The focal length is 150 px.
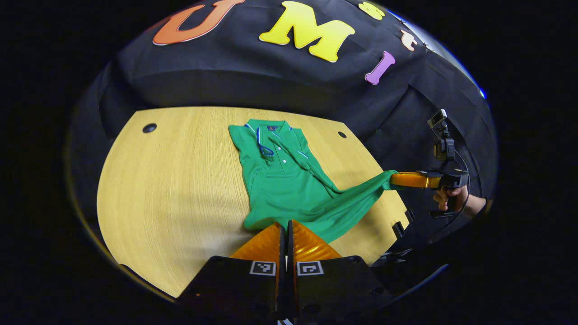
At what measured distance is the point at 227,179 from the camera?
0.323m

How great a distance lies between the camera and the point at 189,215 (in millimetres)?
227

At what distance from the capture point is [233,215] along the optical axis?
26.5cm

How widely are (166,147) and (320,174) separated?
472 millimetres

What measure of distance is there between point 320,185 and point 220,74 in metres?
0.548

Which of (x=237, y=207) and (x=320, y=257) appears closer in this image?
(x=320, y=257)

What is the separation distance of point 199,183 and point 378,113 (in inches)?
42.04

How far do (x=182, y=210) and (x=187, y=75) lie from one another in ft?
1.633

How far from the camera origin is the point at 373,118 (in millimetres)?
827

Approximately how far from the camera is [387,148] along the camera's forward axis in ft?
2.985

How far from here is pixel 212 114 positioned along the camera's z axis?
471mm

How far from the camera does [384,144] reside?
920 mm

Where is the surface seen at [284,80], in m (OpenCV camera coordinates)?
(-0.015, -0.387, 0.478)

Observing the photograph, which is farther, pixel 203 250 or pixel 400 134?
pixel 400 134

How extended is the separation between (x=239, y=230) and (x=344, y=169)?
1.402 feet

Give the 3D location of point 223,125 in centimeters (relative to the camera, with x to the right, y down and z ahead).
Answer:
(-22.5, -16.2, 45.2)

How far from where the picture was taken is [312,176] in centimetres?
41.5

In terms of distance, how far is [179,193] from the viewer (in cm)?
24.9

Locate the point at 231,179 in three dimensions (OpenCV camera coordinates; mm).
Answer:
(-135, 35, 328)

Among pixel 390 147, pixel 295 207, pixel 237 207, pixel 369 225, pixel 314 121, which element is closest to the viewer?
pixel 237 207

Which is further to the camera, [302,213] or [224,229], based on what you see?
[302,213]

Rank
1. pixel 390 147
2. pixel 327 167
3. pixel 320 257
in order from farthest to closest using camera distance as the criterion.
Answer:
pixel 390 147
pixel 327 167
pixel 320 257

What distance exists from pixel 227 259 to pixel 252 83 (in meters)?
0.580
